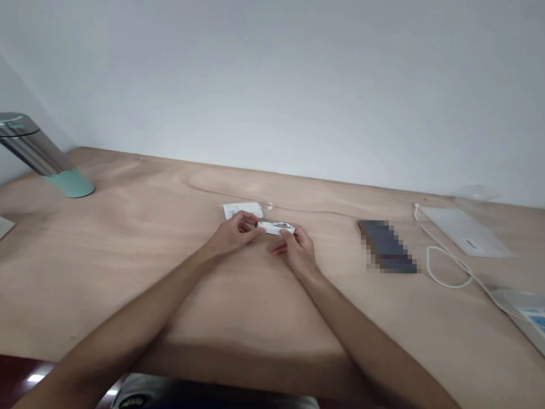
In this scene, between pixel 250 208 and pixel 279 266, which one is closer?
pixel 279 266

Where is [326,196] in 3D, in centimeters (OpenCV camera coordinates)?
(15.5, -3.2, 58.0)

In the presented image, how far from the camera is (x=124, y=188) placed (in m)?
0.42

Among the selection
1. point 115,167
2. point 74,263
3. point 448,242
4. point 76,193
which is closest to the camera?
point 74,263

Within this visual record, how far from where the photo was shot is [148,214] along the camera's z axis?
14.91 inches

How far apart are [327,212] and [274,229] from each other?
8.52 inches

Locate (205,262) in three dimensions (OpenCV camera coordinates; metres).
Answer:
(-0.115, 0.133, 0.291)

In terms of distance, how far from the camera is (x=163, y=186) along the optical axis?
1.512ft

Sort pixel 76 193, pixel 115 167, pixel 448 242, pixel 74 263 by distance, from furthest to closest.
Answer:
pixel 448 242
pixel 115 167
pixel 76 193
pixel 74 263

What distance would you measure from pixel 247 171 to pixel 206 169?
0.14 m

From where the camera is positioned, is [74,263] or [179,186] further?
[179,186]

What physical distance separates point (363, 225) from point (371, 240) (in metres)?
0.05

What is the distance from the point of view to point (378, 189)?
0.69 metres

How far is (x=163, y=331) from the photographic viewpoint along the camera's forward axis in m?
0.23

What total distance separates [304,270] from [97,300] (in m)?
0.35

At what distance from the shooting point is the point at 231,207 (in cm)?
44.2

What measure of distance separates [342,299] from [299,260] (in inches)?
3.64

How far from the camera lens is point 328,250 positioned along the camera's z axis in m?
0.44

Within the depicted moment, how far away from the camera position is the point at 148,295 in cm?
22.6

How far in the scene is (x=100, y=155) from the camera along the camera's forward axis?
49.0 cm

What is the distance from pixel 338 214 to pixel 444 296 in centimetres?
28.3

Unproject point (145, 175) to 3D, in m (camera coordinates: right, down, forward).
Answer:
(-0.376, -0.115, 0.471)

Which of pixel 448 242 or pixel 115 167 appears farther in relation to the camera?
pixel 448 242
